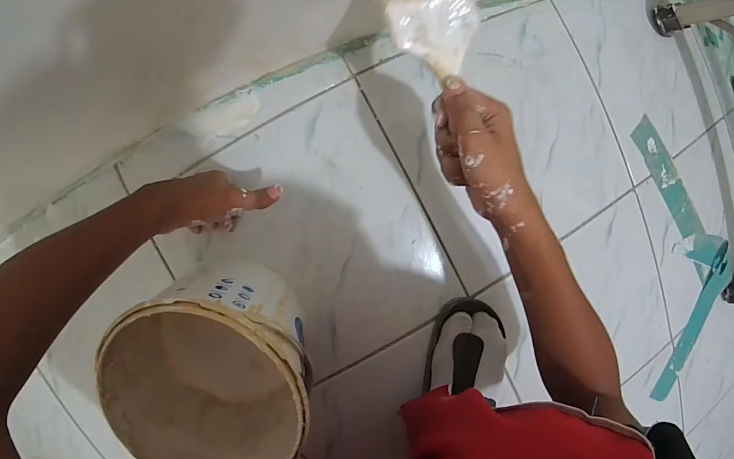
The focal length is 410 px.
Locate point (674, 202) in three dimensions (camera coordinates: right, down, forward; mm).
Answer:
(487, -42, 521)

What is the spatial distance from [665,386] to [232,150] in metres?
0.807

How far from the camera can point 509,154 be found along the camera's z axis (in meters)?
0.298

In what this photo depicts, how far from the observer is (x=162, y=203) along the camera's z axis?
12.09 inches

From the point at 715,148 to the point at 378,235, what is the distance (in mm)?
619

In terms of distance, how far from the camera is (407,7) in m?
0.281

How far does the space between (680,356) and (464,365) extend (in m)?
0.483

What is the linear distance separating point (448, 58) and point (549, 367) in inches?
11.43

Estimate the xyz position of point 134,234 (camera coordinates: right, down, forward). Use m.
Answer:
(-0.181, 0.004, 0.284)

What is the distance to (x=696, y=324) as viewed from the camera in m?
0.566

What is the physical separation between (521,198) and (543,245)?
0.044 m

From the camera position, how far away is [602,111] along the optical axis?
0.485 metres

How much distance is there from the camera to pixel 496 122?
30.6 centimetres

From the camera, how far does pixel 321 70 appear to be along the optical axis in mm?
440

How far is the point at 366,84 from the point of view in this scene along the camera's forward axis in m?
0.449

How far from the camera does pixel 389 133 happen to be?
0.459 meters

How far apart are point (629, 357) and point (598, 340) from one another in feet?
1.067

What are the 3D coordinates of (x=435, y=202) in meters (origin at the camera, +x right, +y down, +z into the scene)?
(0.079, -0.031, 0.475)
